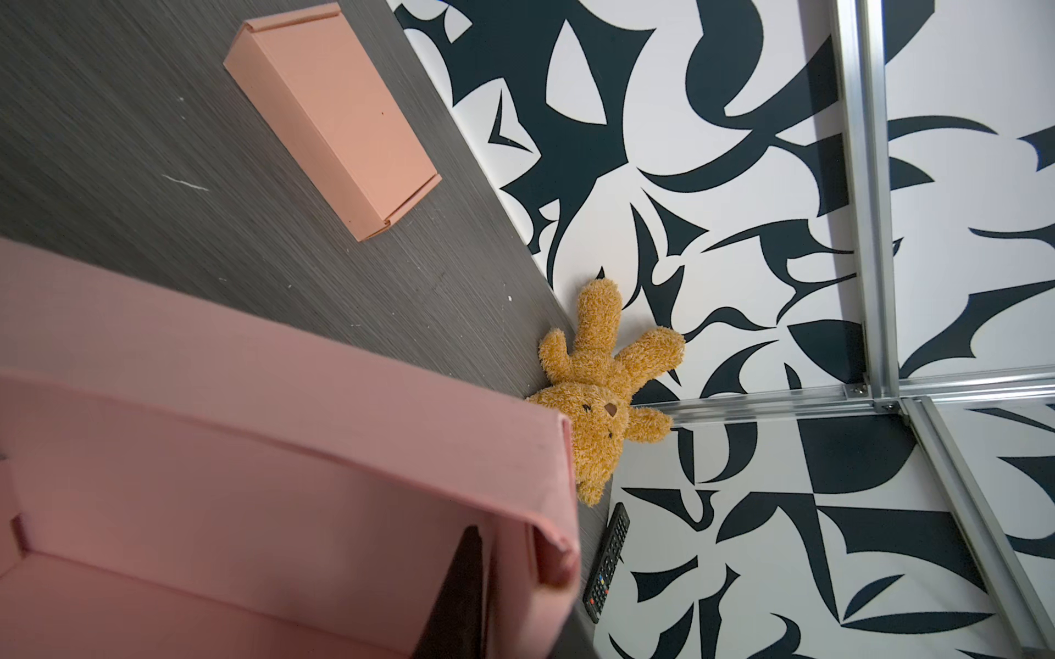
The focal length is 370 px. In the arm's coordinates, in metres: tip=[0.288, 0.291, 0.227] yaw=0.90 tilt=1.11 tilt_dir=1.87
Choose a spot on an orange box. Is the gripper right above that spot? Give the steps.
Orange box: pixel (298, 65)
Going straight down, the gripper lands at: (230, 509)
Error right in the image ≈ -0.032 m (measured in the arm's xy plane; from this camera angle, the point appears right of the landing spot)
Error up in the image ≈ 0.288 m
Image right, in the arm's axes = (cos(yaw), sin(yaw)) = (cos(0.90), sin(0.90)) = (0.622, 0.783)
Image up, in the arm's axes = (-sin(yaw), cos(yaw)) = (-0.783, 0.622)
Move = error right * image right + error up * image up = -0.032 * (0.622, 0.783) + 0.288 * (-0.783, 0.622) = (-0.245, 0.154) m
New position = tip + move = (0.288, 0.291) + (-0.245, 0.154) = (0.043, 0.445) m
Length of the move = sqrt((-0.245)^2 + 0.154^2) = 0.289 m
Lined up (within 0.02 m)? 0.289 >= 0.02, so no
